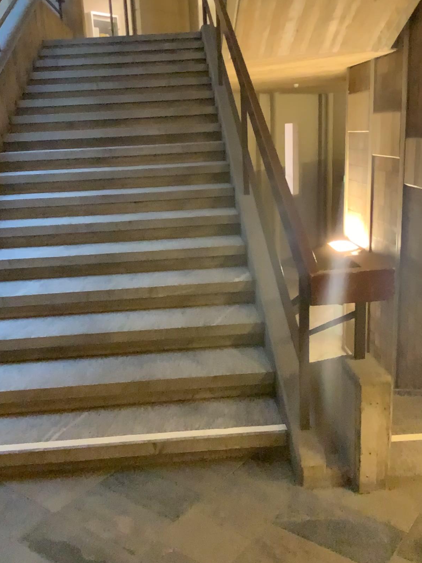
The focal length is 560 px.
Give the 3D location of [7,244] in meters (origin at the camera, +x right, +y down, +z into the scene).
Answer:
(-1.38, -0.25, 3.75)

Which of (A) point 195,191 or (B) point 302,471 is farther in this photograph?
(A) point 195,191

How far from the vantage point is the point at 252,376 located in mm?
2901

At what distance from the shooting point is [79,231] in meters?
3.84

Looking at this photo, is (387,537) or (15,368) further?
(15,368)

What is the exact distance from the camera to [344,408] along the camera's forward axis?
2.59 metres

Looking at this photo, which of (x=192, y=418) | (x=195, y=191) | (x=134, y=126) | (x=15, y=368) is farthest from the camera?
(x=134, y=126)

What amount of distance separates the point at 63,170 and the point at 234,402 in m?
2.51

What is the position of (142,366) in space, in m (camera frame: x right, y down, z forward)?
(-0.37, 0.45, 3.00)

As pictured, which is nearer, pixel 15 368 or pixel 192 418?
pixel 192 418

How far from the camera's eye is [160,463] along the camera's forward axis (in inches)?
101

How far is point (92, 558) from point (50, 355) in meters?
1.27

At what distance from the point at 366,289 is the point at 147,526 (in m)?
1.25

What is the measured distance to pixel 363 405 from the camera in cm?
227

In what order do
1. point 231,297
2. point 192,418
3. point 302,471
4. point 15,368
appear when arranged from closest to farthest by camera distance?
1. point 302,471
2. point 192,418
3. point 15,368
4. point 231,297

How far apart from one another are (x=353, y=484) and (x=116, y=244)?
2.15m

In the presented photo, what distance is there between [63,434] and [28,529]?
0.48 meters

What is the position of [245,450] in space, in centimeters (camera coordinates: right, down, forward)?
(16, 78, 259)

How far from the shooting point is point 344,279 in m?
2.11

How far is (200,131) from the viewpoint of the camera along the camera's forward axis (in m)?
4.89

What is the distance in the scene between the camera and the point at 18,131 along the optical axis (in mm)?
4868

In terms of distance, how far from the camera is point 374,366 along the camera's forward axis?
2.34 metres

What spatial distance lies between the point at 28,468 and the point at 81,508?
0.39 m
